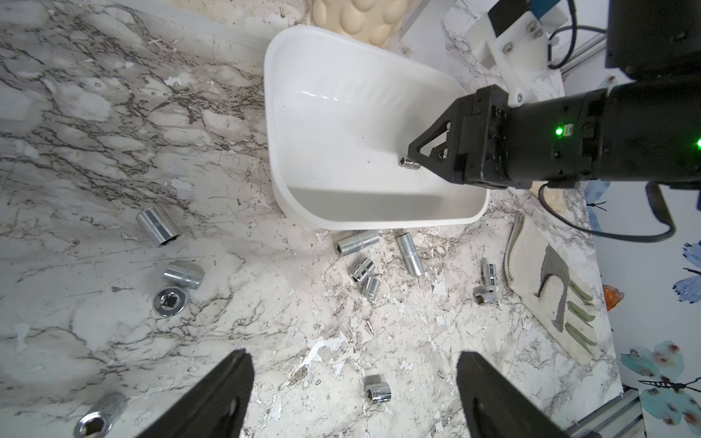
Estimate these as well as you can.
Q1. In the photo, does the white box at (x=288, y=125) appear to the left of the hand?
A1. yes

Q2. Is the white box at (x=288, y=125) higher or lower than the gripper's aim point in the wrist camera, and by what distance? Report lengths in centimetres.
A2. 5.8 cm up

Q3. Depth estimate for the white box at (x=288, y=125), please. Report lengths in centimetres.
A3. ~25.2 cm

